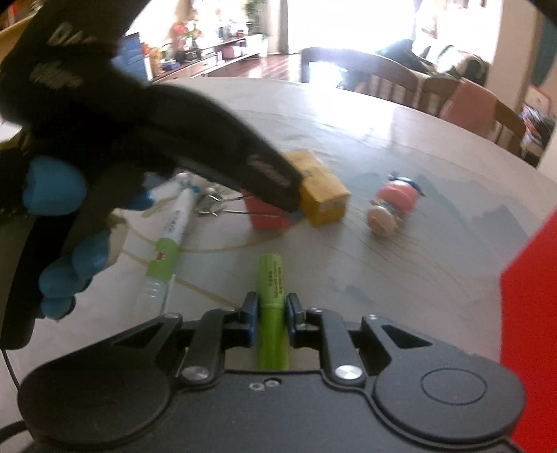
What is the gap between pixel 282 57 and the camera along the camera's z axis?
3.62 meters

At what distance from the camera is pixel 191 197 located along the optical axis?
0.768 feet

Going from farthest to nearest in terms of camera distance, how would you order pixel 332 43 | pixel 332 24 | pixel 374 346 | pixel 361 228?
pixel 332 24 > pixel 332 43 > pixel 361 228 > pixel 374 346

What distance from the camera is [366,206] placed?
234mm

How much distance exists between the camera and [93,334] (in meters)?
0.15

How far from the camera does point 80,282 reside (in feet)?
0.28

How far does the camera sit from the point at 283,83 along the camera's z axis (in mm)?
465

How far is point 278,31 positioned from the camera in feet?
11.19

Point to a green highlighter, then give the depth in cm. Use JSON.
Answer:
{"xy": [272, 296], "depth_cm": 12.9}

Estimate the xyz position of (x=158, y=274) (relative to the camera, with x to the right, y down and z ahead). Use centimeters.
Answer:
(-8.3, 2.6, 17.4)

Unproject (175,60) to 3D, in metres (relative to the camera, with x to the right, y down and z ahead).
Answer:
(-1.105, -2.018, 2.292)

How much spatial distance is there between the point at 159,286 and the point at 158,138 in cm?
13.0

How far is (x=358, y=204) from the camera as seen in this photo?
9.24 inches

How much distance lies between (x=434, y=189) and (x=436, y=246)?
91 millimetres

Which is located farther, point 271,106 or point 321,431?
point 271,106

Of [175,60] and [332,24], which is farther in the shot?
[332,24]

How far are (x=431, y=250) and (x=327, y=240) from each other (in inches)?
3.83

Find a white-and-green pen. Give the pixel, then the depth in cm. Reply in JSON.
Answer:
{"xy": [171, 240], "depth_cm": 19.0}

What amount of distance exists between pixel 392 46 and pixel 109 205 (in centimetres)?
216.8
